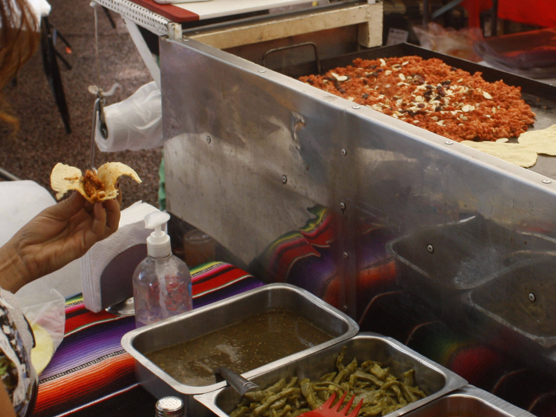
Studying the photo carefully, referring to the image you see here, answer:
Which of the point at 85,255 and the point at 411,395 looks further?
the point at 85,255

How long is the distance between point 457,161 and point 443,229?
149 millimetres

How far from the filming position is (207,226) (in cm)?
239

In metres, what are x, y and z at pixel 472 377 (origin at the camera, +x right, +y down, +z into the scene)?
(0.37, 0.32, 1.66)

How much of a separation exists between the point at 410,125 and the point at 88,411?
0.79 meters

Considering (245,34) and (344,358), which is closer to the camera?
(344,358)

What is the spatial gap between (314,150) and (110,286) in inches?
20.7

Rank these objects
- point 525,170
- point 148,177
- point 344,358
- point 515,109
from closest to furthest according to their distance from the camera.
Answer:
point 525,170 → point 344,358 → point 515,109 → point 148,177

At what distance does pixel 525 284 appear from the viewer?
144 centimetres

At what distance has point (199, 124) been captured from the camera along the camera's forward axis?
2267mm

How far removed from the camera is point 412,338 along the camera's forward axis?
180 centimetres

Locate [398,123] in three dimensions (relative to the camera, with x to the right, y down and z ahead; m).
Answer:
(0.23, -0.16, 1.66)

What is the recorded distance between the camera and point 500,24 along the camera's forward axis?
4939mm

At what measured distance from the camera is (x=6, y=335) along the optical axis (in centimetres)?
102

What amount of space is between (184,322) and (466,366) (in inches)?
22.7

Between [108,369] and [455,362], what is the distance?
67cm

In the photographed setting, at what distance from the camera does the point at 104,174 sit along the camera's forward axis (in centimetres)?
146

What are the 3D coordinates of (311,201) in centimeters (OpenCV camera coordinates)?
(7, -2, 194)

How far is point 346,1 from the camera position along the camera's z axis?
2443 millimetres

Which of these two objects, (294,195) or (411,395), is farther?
(294,195)

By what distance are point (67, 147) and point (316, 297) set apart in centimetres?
298

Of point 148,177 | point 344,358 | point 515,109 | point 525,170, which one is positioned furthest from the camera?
point 148,177

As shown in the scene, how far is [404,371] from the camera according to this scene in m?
1.64
